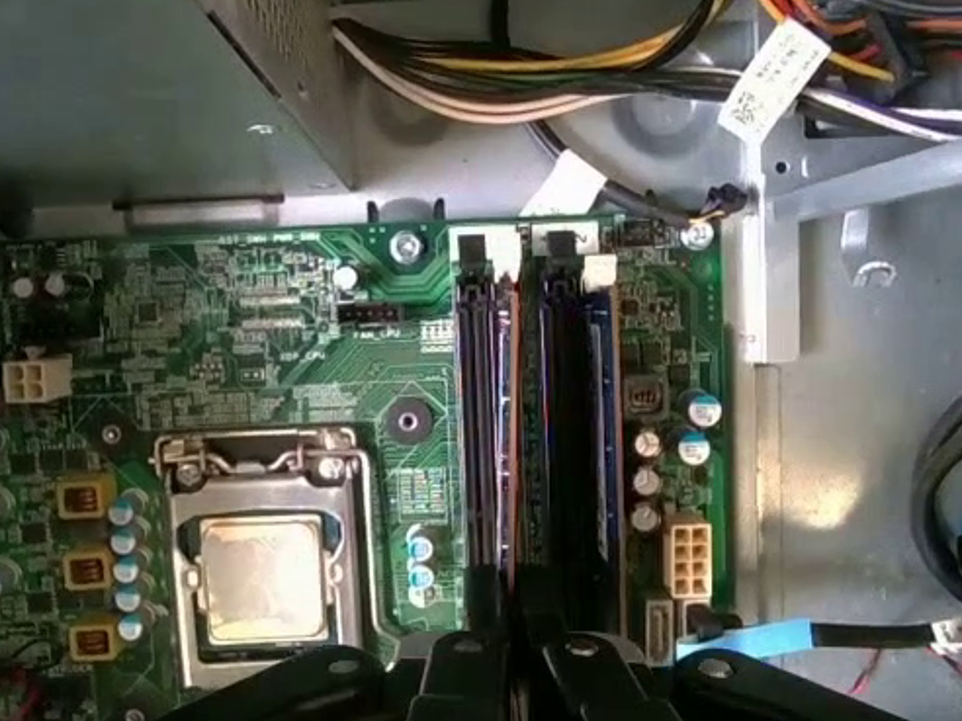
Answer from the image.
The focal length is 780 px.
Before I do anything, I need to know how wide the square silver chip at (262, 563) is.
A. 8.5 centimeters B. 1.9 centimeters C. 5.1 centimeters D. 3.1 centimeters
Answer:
D. 3.1 centimeters
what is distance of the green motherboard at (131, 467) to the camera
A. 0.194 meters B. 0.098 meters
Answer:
A. 0.194 meters
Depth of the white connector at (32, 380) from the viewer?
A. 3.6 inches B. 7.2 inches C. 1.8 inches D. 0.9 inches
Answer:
B. 7.2 inches
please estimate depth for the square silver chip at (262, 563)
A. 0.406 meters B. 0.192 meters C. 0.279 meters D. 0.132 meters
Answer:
B. 0.192 meters
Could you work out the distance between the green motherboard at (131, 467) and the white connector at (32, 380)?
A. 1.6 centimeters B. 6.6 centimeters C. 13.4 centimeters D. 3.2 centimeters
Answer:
D. 3.2 centimeters
